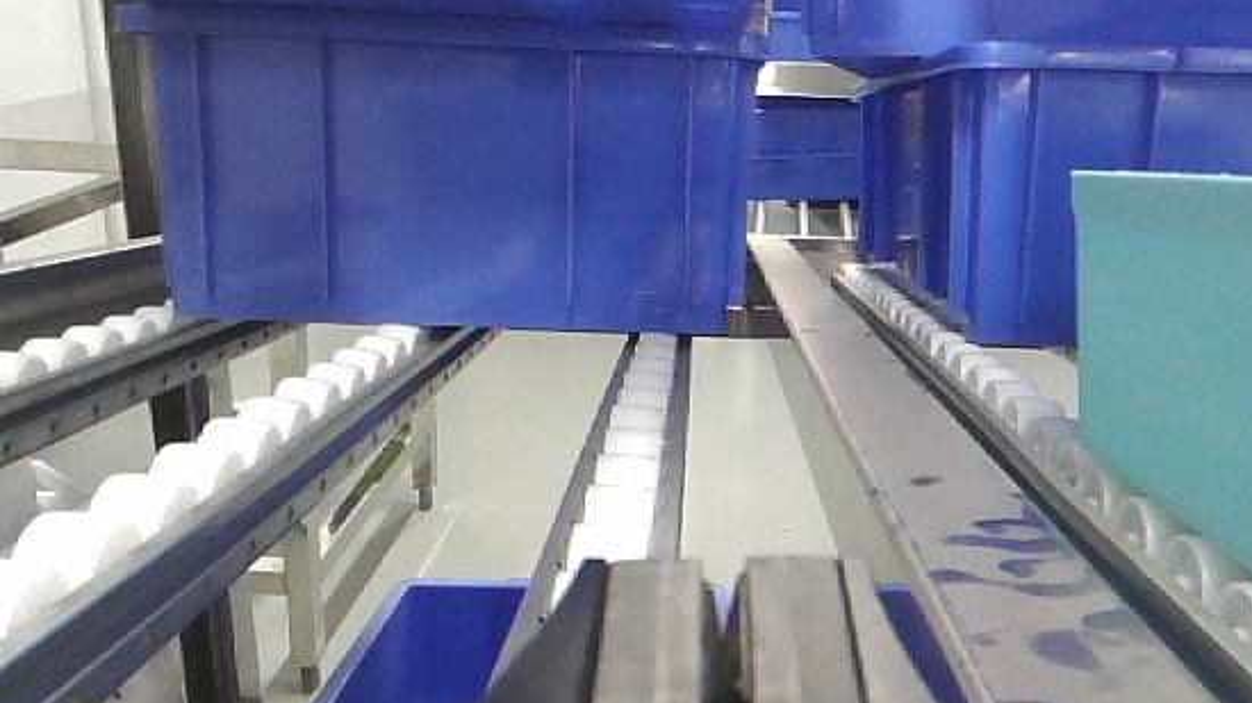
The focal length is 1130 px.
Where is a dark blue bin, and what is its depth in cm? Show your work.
Pixel: (372, 167)
Edges: (163, 161), (743, 178)
Apparent size = √((743 - 163)² + (178 - 161)²) = 580 px
Physical size ≈ 31.3 cm
Distance from the camera = focal length · physical size / apparent size = 1130 · 31.3 / 580 = 61.0 cm
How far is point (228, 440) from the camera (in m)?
0.422
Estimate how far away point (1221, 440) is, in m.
0.330
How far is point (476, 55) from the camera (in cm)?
61.0
